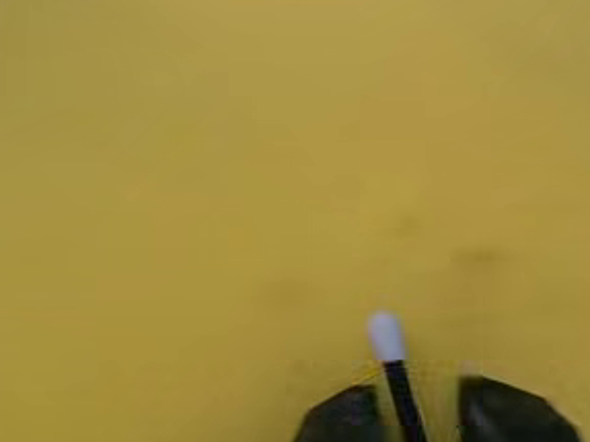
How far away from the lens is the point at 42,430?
96 millimetres

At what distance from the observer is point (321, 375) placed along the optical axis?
0.333 ft

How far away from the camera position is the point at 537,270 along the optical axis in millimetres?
115

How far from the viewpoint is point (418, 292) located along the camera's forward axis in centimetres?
11.1

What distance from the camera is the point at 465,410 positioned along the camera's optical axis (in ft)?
0.290

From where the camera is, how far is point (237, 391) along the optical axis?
0.327 ft

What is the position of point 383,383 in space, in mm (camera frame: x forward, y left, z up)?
(101, -11, -21)

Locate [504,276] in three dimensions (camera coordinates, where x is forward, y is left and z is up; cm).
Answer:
(11.4, -3.0, -0.8)

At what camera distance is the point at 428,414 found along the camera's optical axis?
0.321ft

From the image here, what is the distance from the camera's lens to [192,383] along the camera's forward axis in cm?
10.0

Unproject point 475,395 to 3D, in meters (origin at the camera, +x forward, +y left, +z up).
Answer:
(0.089, -0.021, -0.020)

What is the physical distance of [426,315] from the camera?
108mm
